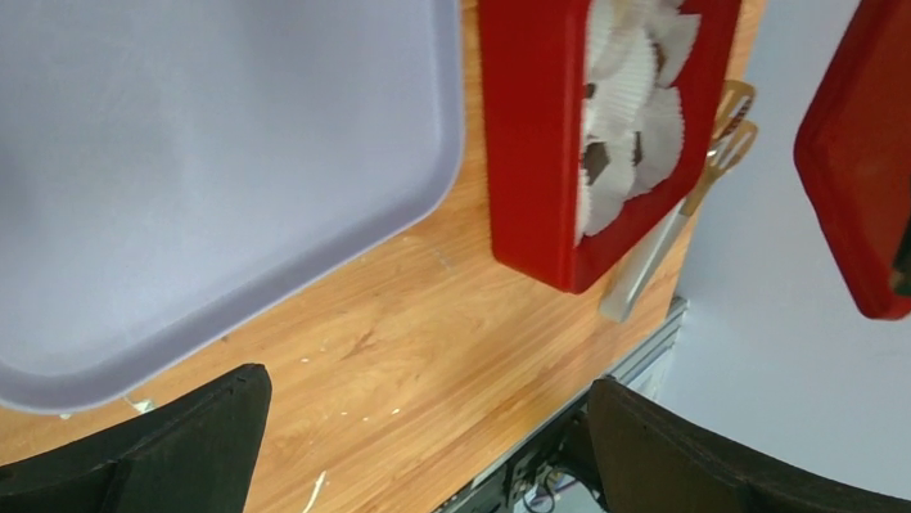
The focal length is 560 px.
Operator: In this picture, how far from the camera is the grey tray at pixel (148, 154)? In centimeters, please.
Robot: 18.4
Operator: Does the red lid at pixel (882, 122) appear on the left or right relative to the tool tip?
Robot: right
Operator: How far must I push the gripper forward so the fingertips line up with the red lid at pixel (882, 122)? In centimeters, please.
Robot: 23.4
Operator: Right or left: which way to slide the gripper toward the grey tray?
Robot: left
